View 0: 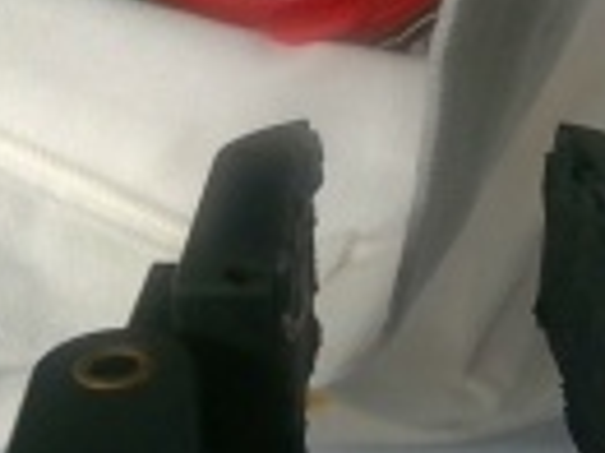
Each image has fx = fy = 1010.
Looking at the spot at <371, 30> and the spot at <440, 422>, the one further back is the spot at <440, 422>.
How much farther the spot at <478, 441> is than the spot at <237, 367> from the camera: 120 millimeters.
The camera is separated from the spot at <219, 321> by 76 millimeters.
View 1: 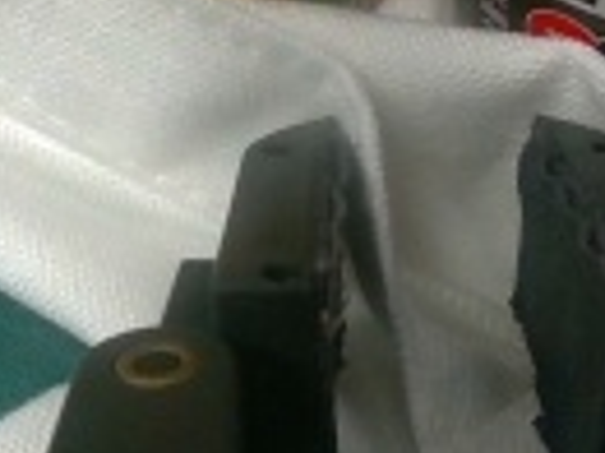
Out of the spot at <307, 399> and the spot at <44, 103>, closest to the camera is the spot at <307, 399>.
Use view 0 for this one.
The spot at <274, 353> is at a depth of 77 millimeters.
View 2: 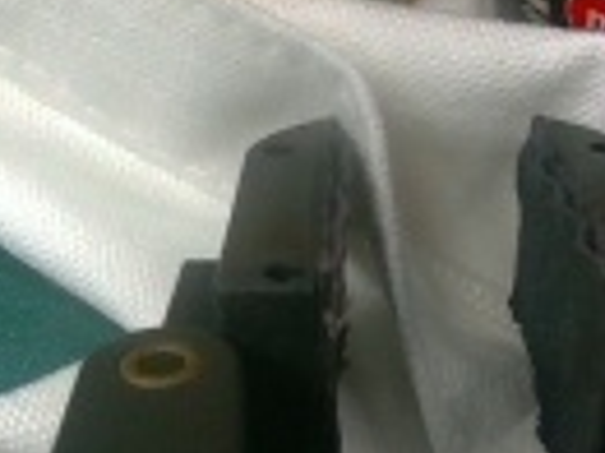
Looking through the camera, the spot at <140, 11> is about 99 millimeters away.
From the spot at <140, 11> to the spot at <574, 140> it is 44 millimeters.
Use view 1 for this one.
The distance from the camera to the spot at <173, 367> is 69 millimeters.
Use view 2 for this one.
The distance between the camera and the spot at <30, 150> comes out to 116 millimeters.
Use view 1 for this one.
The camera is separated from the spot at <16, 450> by 93 millimeters.
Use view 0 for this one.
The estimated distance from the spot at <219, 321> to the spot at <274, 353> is 5 millimeters.
